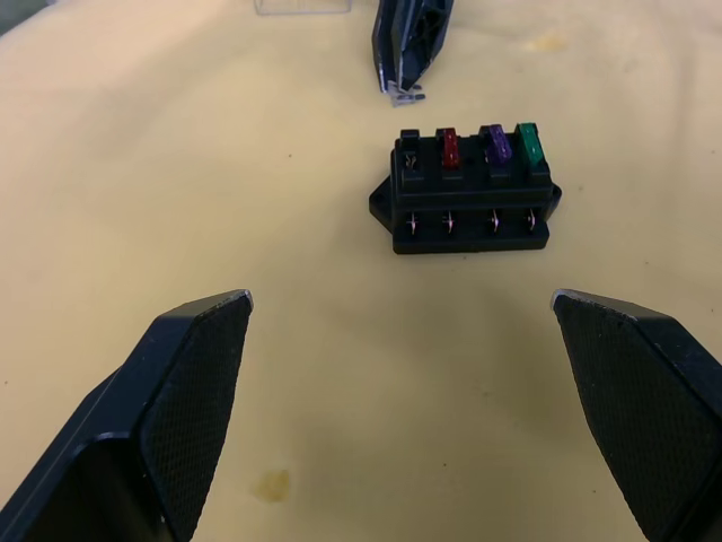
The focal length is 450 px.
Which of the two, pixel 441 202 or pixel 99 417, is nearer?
pixel 99 417

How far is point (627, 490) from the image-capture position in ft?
0.239

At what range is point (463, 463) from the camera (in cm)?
10.9

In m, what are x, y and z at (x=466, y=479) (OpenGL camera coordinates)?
(0.025, -0.050, -0.106)

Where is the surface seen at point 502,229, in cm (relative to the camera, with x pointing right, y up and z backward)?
(5.0, 1.4, -15.8)

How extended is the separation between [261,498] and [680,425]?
0.095 metres

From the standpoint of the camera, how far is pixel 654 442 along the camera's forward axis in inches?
2.66

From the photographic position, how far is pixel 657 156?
0.182 m

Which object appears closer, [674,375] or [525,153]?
[674,375]

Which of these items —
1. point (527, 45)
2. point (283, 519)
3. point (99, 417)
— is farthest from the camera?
point (527, 45)

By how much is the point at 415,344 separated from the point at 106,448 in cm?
9.9

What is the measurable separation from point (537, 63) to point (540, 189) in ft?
0.366

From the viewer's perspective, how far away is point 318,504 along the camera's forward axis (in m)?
0.111

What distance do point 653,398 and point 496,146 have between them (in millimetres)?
103

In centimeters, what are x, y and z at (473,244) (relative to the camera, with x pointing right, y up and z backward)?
(4.0, 0.9, -15.9)

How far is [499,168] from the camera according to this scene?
0.149 metres

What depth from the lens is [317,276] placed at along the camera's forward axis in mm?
161

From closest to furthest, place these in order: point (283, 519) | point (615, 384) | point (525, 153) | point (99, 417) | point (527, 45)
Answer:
point (99, 417)
point (615, 384)
point (283, 519)
point (525, 153)
point (527, 45)

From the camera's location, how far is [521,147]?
0.152 metres

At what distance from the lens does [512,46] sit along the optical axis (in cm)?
23.1

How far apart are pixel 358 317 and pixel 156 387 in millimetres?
93

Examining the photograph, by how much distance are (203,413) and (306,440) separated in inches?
2.09
